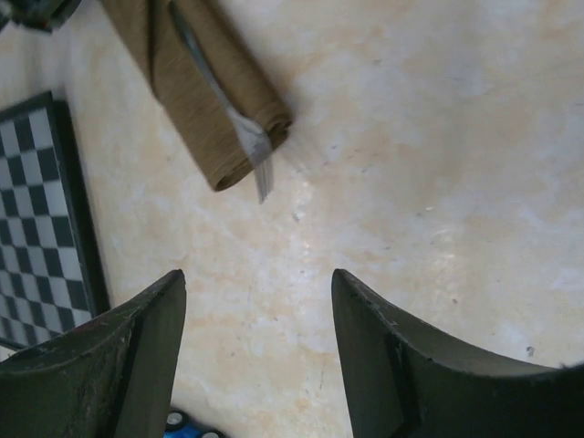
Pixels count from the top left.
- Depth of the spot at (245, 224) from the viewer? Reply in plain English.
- The range from the camera to the spot at (245, 224) is 11.9 inches.
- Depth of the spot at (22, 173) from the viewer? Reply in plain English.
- The range from the camera to the spot at (22, 173) is 16.7 inches.
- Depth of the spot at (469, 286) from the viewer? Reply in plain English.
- The range from the camera to the spot at (469, 286) is 9.0 inches.
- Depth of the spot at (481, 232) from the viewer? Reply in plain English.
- The range from the camera to the spot at (481, 232) is 8.6 inches.
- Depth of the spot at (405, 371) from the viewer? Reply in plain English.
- The range from the camera to the spot at (405, 371) is 3.0 inches.
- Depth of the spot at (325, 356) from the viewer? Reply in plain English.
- The range from the camera to the spot at (325, 356) is 11.4 inches.
